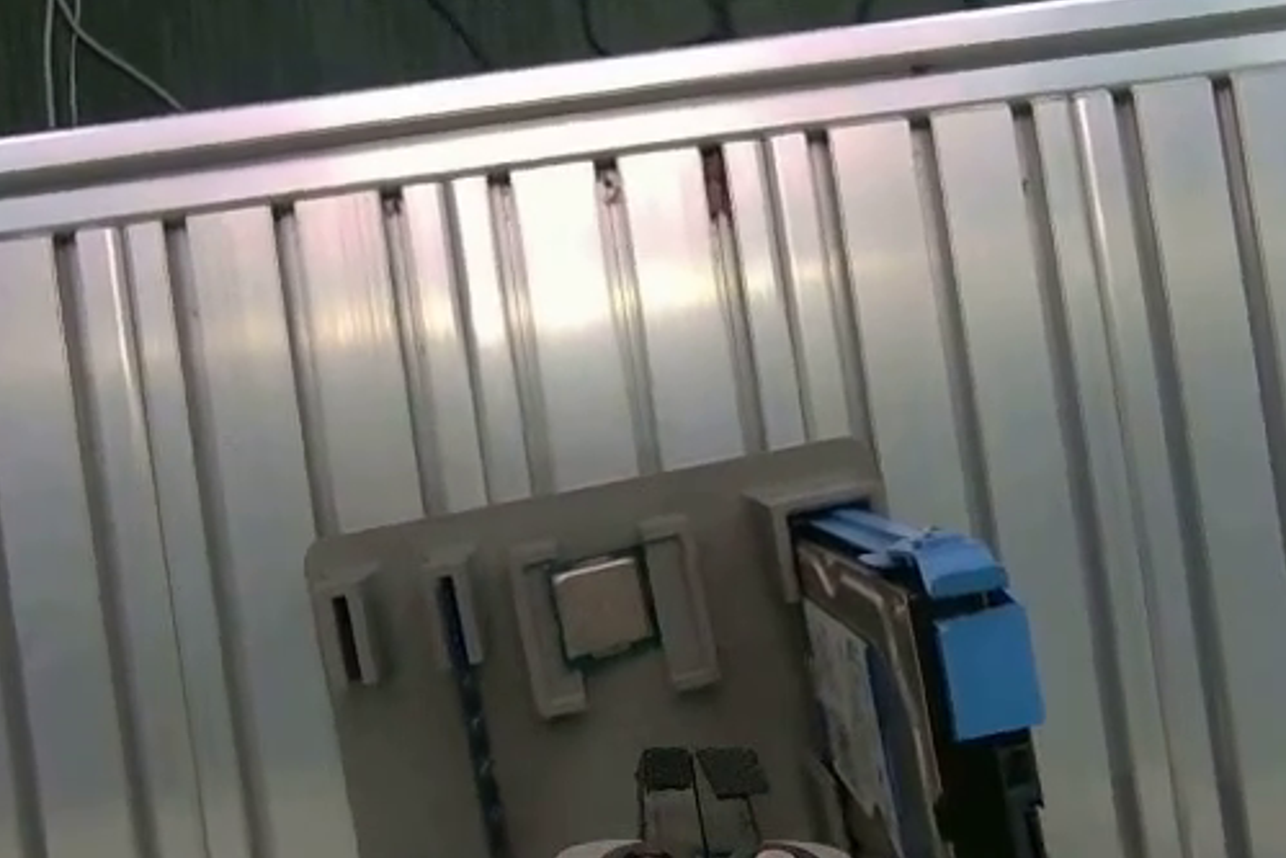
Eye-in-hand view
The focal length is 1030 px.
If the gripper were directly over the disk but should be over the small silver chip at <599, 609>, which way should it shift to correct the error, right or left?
left
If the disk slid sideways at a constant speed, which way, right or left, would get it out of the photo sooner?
right
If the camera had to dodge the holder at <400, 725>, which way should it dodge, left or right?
right
